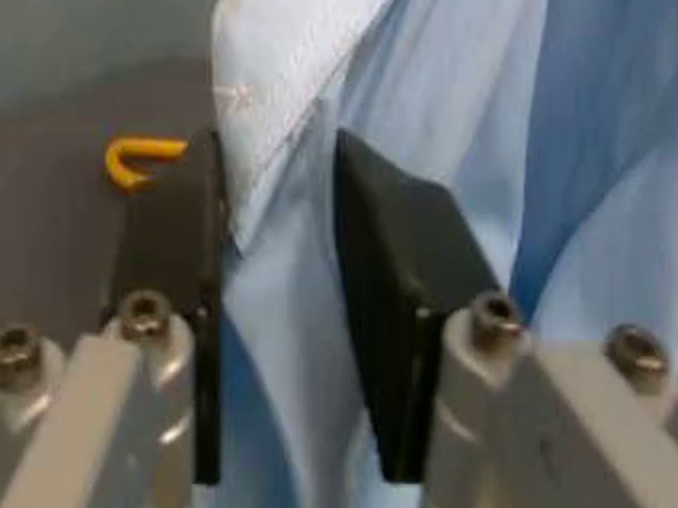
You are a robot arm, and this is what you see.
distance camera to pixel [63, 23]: 58 centimetres.
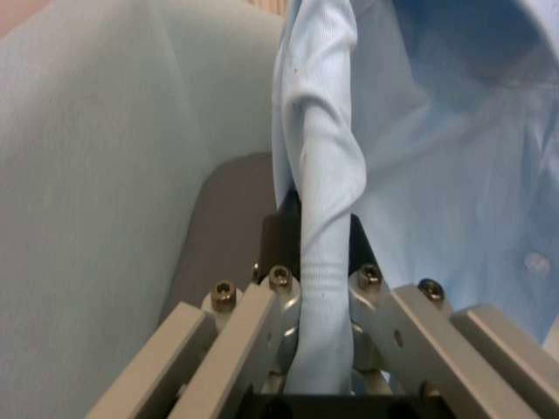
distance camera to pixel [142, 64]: 53 centimetres.
